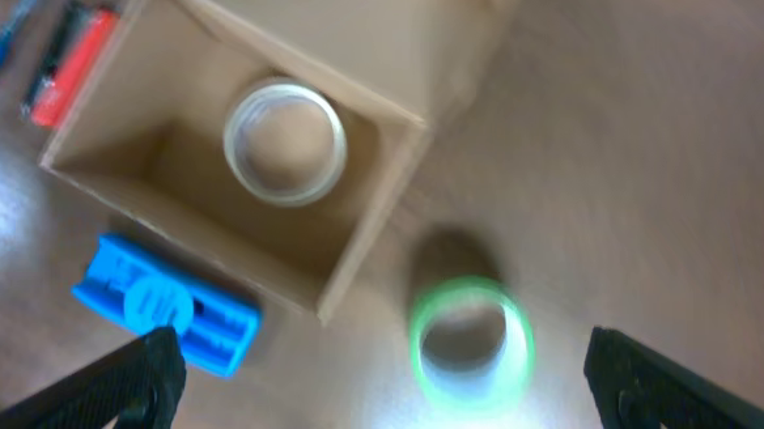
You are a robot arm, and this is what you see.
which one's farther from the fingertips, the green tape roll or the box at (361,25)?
The green tape roll.
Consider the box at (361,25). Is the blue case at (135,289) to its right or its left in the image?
Left.
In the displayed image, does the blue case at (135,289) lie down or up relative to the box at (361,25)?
Down.
